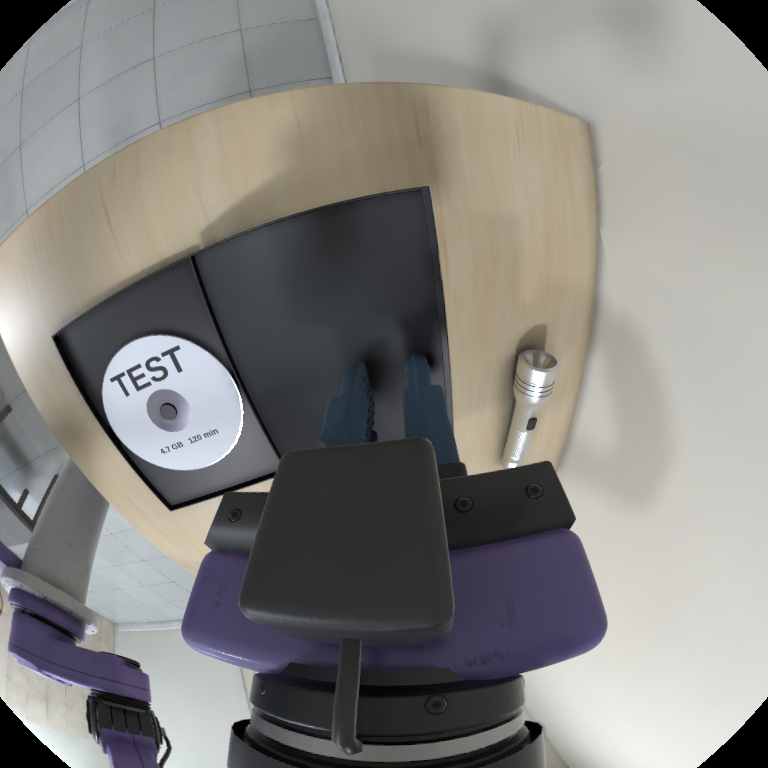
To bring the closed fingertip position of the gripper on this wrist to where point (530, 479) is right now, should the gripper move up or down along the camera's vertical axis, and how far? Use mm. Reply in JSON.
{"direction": "down", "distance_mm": 25}

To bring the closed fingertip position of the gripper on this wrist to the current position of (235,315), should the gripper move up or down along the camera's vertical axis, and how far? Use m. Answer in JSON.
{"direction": "up", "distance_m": 0.039}

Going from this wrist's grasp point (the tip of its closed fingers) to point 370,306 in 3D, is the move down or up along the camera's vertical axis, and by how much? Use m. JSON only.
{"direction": "up", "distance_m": 0.036}

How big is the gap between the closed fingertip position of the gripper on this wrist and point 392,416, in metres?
0.028

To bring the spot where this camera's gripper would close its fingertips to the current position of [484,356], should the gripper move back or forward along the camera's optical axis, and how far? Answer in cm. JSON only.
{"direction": "forward", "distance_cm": 11.8}

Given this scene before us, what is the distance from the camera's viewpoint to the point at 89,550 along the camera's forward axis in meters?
0.239

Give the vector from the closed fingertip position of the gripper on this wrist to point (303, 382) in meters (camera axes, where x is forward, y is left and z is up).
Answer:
(0.018, 0.051, 0.000)

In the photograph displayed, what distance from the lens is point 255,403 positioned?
19.7 cm

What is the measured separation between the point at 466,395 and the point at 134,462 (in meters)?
0.321

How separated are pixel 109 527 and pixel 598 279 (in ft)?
7.623

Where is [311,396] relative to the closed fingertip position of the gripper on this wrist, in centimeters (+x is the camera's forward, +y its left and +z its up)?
(2.3, 4.8, -0.9)

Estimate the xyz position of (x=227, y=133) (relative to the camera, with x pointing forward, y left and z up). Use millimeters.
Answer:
(120, 96, 154)

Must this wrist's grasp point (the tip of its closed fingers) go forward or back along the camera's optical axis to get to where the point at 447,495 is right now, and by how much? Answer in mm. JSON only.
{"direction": "back", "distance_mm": 91}

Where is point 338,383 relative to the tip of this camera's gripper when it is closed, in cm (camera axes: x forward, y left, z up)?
(1.3, 2.9, -0.1)

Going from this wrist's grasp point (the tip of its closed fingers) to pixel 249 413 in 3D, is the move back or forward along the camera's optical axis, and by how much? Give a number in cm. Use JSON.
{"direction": "forward", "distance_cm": 5.5}

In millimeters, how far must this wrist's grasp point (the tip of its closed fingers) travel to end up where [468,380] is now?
148

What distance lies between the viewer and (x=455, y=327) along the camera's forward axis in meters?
0.248

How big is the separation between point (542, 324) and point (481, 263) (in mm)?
114

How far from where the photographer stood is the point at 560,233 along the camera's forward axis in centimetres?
24.2

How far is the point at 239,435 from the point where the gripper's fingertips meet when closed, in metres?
0.140
